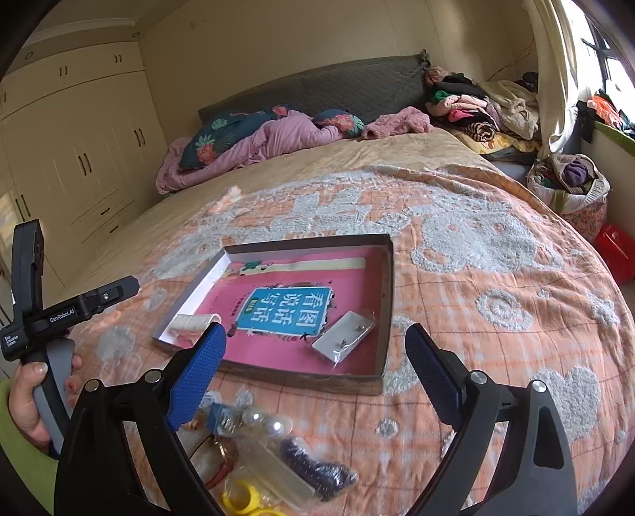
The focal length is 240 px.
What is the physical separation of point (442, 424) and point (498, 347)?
10.0 cm

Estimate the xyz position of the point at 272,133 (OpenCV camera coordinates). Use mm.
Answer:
(-263, -784, 1338)

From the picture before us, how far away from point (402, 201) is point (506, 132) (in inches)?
51.25

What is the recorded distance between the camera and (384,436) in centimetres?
16.2

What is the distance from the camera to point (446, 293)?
26.8cm

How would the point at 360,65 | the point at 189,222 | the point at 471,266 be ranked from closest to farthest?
the point at 471,266, the point at 189,222, the point at 360,65

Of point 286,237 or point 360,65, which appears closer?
point 286,237

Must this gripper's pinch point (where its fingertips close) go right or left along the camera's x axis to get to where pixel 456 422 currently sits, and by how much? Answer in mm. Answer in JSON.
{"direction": "right", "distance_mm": 44}

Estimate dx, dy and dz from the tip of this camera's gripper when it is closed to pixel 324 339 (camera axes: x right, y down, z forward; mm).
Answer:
(9, 48, 122)

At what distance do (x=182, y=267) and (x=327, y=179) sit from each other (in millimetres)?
489

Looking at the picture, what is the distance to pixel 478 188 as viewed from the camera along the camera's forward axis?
0.477 metres

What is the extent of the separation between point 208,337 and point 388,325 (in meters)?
0.172

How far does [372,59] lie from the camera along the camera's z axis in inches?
57.17

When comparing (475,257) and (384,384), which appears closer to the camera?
(384,384)

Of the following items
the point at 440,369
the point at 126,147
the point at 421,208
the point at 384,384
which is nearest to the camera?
the point at 440,369

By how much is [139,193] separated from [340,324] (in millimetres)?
2700

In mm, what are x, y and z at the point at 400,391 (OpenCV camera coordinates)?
(78, 120, 192)

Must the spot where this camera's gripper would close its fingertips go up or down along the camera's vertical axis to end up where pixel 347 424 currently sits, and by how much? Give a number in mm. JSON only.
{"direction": "down", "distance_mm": 110}

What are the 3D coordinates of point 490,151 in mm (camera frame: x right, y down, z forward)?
(1037, -647, 1064)

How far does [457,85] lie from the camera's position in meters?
1.113

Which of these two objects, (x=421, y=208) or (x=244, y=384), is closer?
(x=244, y=384)

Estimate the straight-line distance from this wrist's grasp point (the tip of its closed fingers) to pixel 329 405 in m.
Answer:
0.124

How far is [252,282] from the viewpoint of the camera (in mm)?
387

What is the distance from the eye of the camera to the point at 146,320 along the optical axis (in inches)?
14.47

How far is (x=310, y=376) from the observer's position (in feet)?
0.635

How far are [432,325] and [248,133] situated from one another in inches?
61.21

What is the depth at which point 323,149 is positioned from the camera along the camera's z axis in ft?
4.103
